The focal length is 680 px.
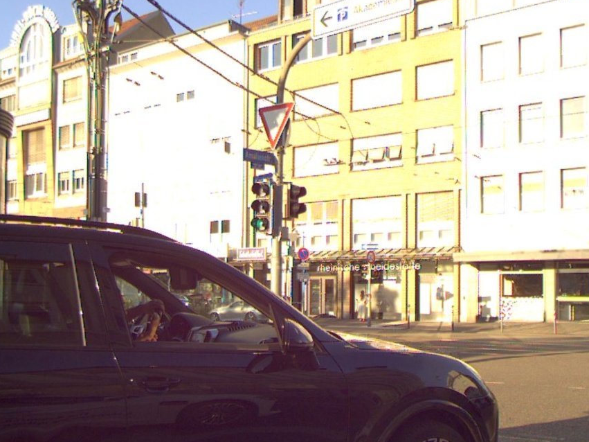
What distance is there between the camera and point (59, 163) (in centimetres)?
5023

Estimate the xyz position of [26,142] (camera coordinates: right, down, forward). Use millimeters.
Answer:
(-20990, -5878, 52930)

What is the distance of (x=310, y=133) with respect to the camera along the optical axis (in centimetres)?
3877

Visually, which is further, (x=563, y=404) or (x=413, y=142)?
(x=413, y=142)

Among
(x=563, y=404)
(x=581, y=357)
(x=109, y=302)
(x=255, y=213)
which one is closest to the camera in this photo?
(x=109, y=302)

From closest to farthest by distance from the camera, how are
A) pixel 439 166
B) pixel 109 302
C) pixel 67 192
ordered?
pixel 109 302, pixel 439 166, pixel 67 192

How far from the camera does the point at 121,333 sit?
4061mm

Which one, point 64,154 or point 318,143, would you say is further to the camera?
point 64,154

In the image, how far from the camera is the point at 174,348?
3101mm

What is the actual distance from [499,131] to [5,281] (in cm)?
3231

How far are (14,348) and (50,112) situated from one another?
51.8 m

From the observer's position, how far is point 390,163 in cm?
3588

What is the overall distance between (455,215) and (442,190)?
1405mm

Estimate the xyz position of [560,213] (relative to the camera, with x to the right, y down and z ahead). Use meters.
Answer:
(11.81, -0.26, 31.07)

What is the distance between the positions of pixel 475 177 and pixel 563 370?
22487 mm

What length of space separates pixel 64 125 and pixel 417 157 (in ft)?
92.3

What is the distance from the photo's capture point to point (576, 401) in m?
8.61

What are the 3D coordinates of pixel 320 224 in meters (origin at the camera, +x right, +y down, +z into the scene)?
(1.39, 0.21, 38.24)

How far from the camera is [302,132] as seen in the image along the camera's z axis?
128 ft

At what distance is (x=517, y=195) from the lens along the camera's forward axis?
32.3 meters

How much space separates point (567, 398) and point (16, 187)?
167 feet

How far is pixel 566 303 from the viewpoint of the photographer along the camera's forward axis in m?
31.5

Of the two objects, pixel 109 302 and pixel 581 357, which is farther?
pixel 581 357
